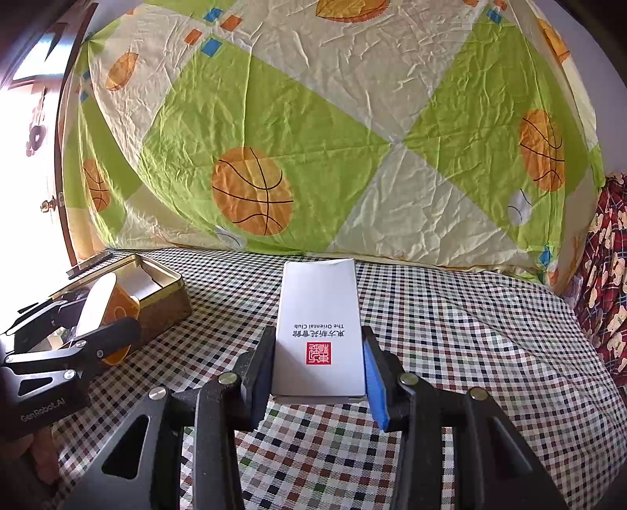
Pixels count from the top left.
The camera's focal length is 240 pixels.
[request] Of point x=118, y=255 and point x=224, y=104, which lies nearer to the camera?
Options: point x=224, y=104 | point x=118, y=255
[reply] point x=224, y=104
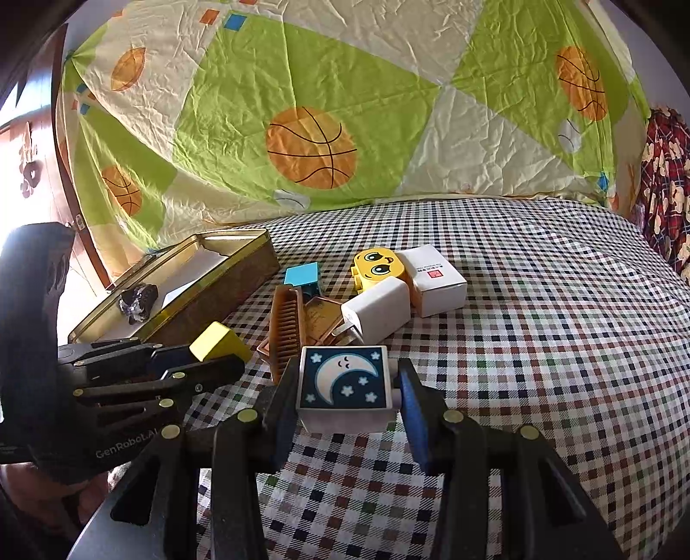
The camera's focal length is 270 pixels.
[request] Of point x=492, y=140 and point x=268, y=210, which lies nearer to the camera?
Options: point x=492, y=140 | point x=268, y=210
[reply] point x=492, y=140
